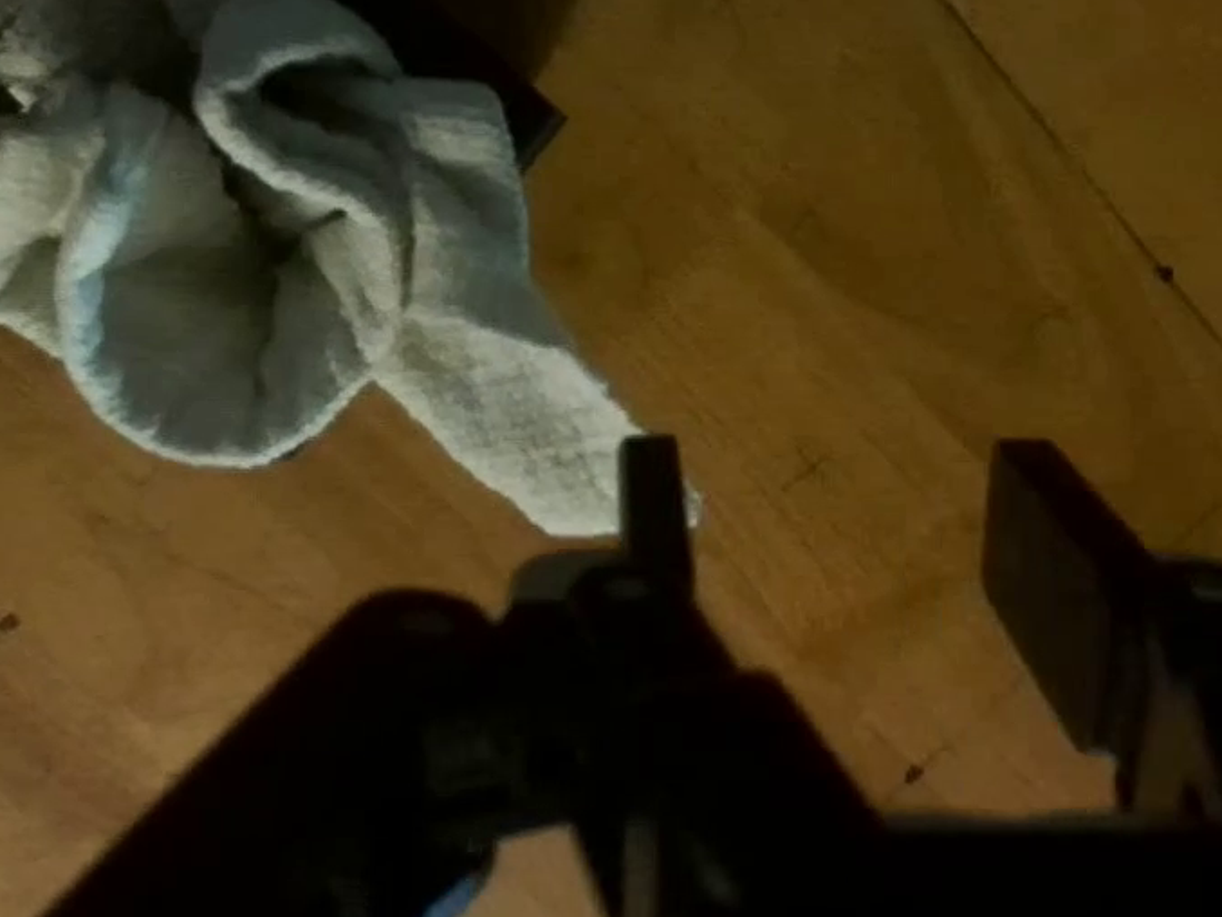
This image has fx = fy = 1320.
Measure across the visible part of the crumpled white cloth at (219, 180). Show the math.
Physical size ~ 7.1 cm
Opposite edges: (73, 383), (346, 5)
Size in the image = sqrt((346 - 73)**2 + (383 - 5)**2) = 466 px
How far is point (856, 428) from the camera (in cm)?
38.2
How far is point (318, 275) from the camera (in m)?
0.226
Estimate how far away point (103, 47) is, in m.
0.252
